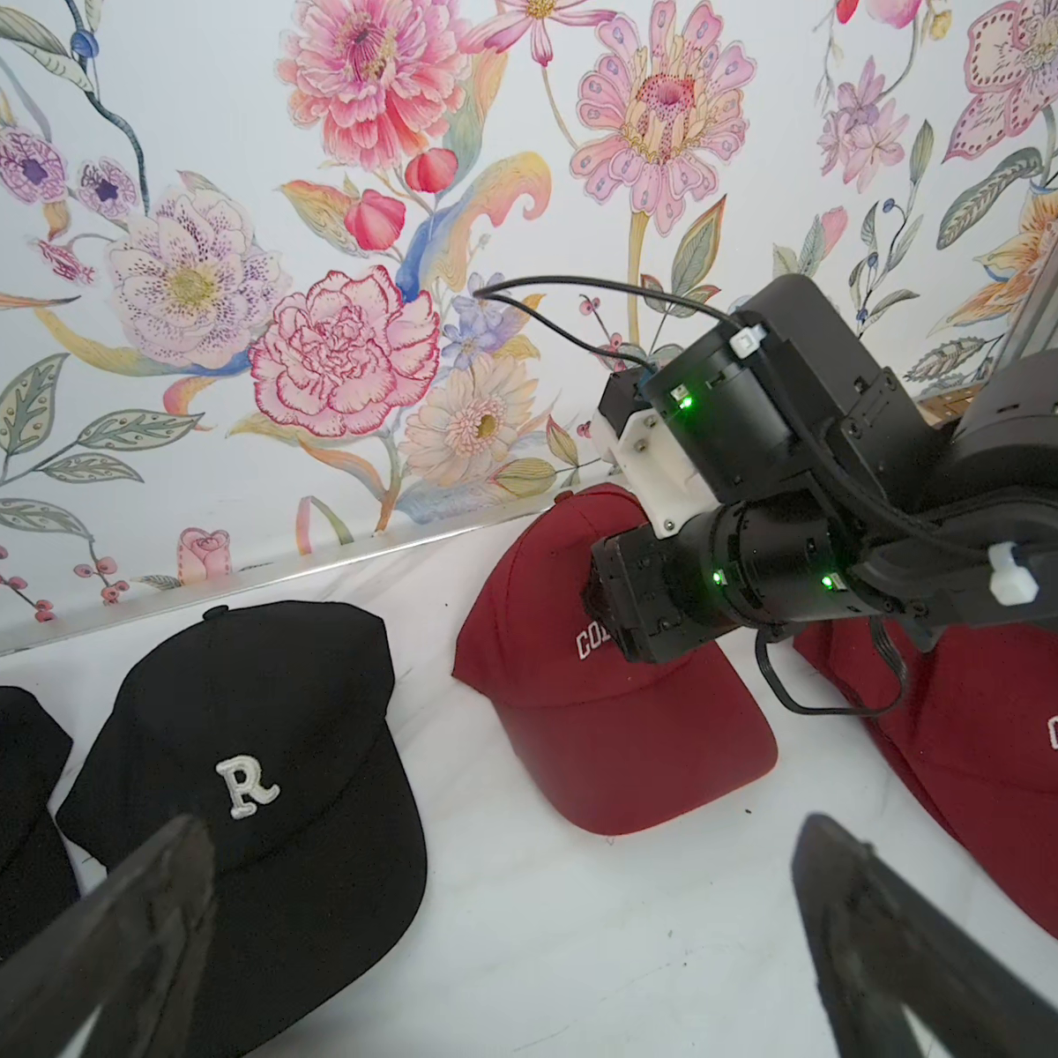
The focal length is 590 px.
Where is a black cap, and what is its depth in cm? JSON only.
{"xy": [244, 736], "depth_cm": 32.7}
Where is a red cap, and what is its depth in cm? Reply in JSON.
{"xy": [638, 743], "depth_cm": 35.8}
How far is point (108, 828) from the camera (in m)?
0.35
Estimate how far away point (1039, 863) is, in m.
0.32
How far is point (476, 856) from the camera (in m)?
0.35
